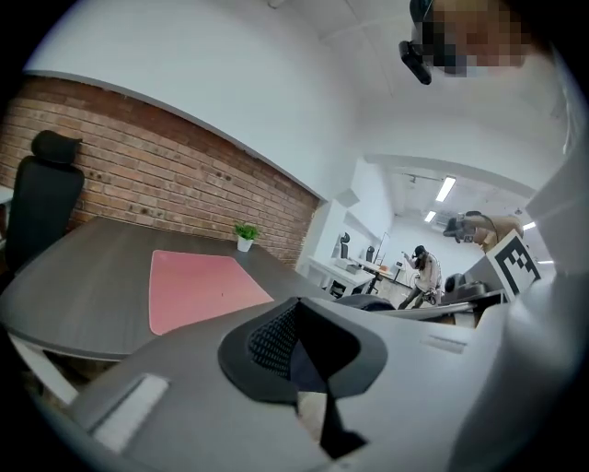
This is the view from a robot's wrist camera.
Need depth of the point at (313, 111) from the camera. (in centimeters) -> 104.3
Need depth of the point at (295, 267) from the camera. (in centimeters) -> 170.1
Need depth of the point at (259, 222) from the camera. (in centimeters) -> 117.6
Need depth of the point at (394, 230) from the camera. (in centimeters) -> 526.7
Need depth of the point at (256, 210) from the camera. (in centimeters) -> 112.6
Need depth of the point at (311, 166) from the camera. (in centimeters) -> 123.4
